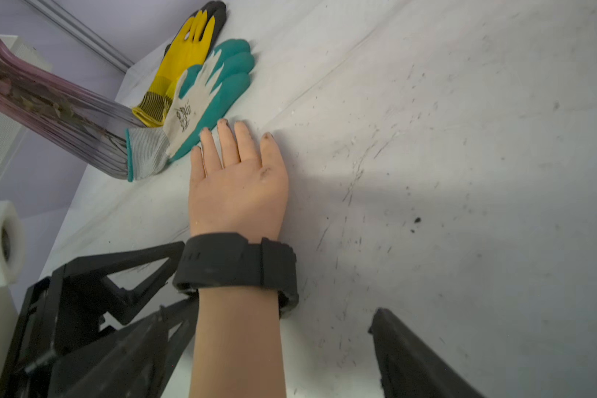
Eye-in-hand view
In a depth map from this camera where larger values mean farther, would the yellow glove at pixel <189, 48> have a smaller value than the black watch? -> No
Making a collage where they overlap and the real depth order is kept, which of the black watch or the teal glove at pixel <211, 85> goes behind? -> The teal glove
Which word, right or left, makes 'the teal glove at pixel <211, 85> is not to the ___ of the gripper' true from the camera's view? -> Right
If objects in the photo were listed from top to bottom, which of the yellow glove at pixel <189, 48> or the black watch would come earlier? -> The yellow glove
